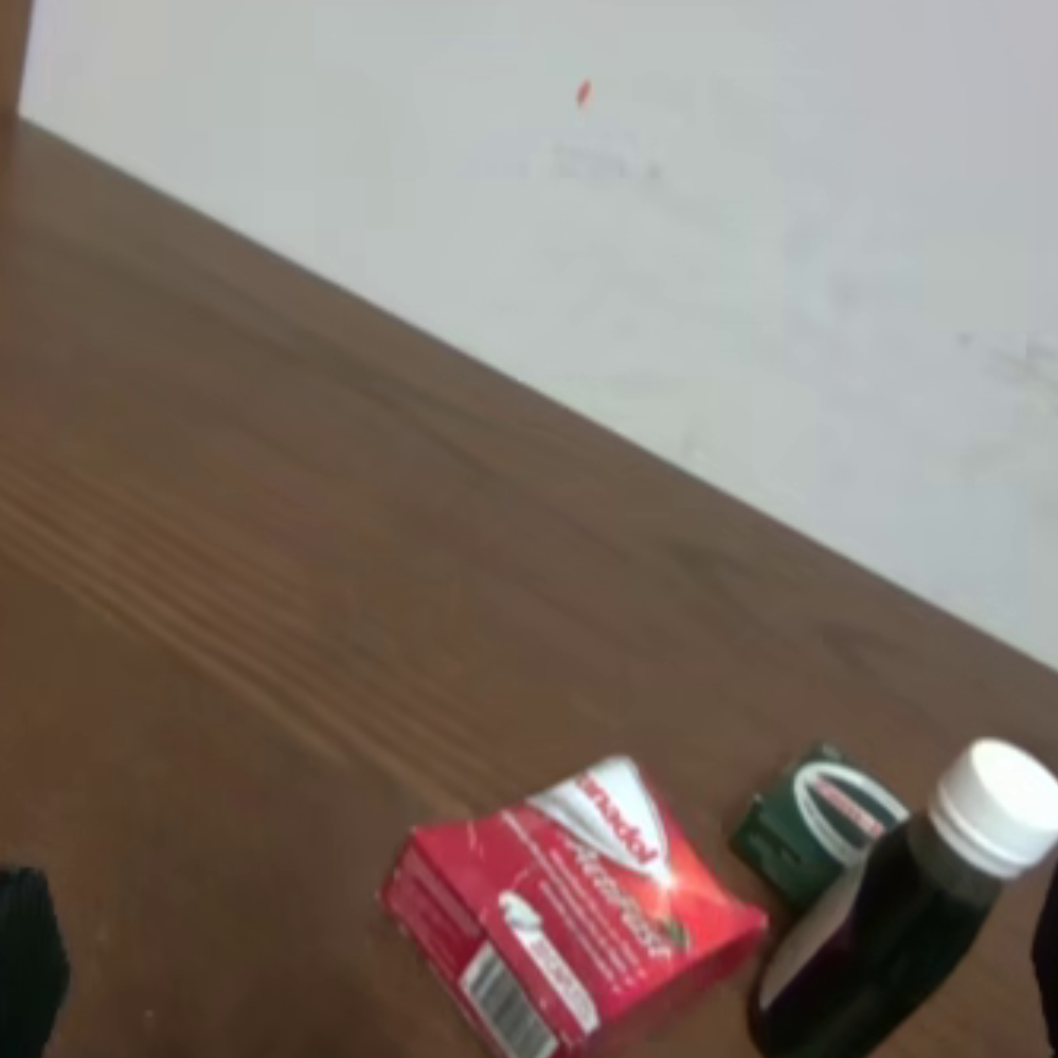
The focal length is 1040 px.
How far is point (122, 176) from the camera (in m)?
0.692
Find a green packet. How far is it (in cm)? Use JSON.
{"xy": [818, 818], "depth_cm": 36.0}
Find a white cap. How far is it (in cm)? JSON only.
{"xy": [1002, 811], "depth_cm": 25.7}
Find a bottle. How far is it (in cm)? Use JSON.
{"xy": [875, 945], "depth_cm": 27.5}
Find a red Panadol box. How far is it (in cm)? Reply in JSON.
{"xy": [570, 916], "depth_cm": 27.0}
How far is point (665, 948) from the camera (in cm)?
27.4
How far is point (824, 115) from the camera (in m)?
0.530
